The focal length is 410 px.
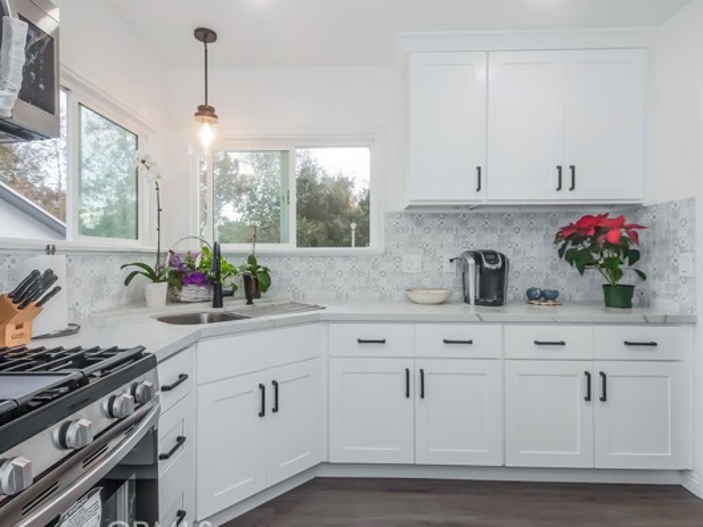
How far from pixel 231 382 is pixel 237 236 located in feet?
4.22

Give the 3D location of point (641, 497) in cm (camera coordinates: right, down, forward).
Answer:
(144, 117, 211)

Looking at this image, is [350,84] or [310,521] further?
[350,84]

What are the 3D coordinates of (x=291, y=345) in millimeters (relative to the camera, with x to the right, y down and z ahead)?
(-300, 412, 2052)

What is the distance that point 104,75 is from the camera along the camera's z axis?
80.4 inches

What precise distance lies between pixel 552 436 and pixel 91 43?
299 centimetres

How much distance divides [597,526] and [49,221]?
279 centimetres

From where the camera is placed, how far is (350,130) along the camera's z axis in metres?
2.79

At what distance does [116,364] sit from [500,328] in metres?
1.78

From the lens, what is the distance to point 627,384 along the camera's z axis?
216cm

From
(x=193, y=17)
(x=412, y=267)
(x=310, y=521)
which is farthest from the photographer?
(x=412, y=267)

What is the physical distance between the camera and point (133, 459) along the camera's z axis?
1.14 meters

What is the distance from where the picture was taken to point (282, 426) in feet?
6.61

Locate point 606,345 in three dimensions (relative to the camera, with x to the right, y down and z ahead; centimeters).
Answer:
(130, 42, 216)

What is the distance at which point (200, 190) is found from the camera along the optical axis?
2814mm

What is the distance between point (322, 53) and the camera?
2.61 meters

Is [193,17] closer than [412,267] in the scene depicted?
Yes

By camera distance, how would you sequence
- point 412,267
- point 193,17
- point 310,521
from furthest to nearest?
point 412,267 → point 193,17 → point 310,521

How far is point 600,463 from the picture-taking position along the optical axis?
216 centimetres

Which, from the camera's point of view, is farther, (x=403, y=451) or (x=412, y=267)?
(x=412, y=267)

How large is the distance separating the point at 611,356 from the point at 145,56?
307cm

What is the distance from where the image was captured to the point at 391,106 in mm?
2795

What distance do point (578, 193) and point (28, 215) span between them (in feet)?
9.02
